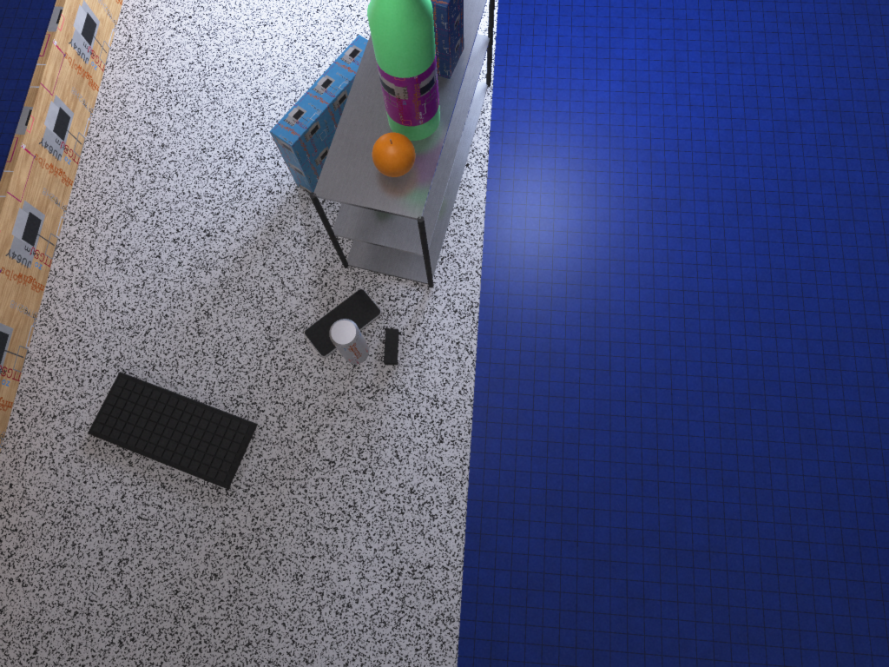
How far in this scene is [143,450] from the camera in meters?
1.200

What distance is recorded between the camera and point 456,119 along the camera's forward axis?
123.0 centimetres

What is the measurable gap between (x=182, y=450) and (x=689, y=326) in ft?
4.893

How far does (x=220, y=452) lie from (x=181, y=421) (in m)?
0.103

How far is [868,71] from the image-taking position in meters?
2.203

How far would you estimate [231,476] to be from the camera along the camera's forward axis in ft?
3.875

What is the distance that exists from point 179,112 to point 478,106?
67.9 cm

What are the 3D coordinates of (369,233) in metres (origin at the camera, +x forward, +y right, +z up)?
(1.166, -0.138, 0.185)

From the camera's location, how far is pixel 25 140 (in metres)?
1.241

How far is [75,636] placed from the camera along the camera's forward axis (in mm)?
1123

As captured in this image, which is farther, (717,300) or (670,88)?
(670,88)

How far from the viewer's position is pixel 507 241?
81.42 inches

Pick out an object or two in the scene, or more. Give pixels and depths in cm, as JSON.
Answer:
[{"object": "phone", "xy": [347, 308], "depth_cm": 127.4}, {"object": "can", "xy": [349, 340], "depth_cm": 112.3}]

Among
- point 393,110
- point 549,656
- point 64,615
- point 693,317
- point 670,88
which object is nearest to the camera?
point 393,110

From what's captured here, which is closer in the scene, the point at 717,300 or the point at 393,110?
the point at 393,110

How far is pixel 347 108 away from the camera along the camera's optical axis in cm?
107.7

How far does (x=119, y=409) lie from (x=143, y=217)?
1.378 ft

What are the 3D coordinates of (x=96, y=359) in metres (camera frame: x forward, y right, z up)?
(1.272, -0.699, -0.051)
